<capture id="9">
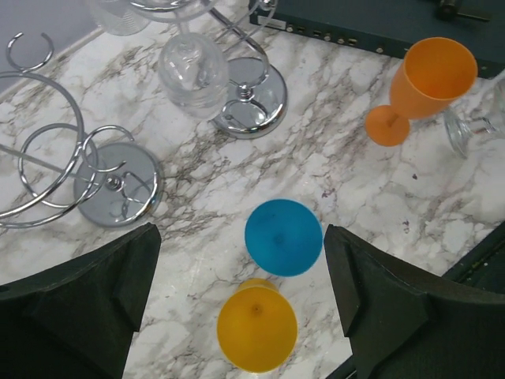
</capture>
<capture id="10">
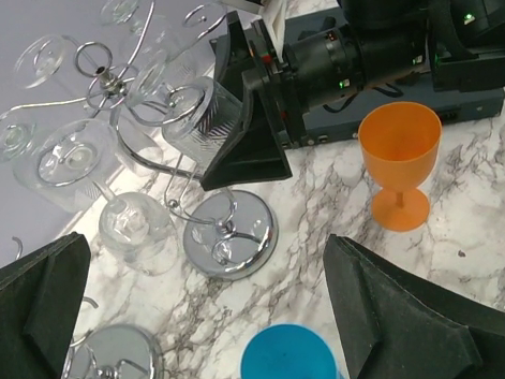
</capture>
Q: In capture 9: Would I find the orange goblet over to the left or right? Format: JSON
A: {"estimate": "right"}
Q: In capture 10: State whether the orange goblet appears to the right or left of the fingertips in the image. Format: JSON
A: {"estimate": "right"}
